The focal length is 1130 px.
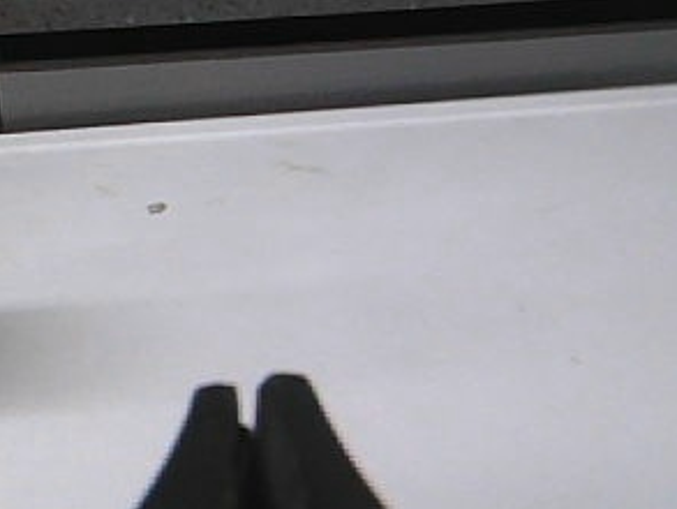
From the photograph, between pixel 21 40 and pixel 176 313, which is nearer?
pixel 176 313

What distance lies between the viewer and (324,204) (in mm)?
520

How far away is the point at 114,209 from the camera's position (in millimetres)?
516

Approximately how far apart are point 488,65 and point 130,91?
19.3 centimetres

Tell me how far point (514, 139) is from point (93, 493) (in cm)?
29.6

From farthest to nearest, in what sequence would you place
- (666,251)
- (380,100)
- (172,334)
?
(380,100), (666,251), (172,334)

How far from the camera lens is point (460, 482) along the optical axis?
37.5 cm

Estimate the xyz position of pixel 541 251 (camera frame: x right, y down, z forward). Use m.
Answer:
(0.085, -0.002, 0.488)

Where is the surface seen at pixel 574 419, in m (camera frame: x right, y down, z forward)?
(0.079, 0.055, 0.399)

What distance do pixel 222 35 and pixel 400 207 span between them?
0.506ft

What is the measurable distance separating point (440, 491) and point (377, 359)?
69 millimetres

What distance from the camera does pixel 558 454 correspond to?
0.385 metres

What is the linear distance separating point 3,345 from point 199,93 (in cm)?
21.4

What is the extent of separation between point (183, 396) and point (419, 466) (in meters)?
0.088

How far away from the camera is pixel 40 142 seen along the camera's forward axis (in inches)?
22.60

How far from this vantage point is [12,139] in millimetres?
577

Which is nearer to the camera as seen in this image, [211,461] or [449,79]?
[211,461]

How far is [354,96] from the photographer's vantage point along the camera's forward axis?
61.5 cm

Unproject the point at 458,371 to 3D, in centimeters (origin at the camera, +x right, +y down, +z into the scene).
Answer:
(4.3, 4.2, 42.0)

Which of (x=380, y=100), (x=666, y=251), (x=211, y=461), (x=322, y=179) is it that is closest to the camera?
(x=211, y=461)

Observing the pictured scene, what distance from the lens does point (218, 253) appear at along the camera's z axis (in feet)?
1.598

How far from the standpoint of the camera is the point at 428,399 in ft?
1.339
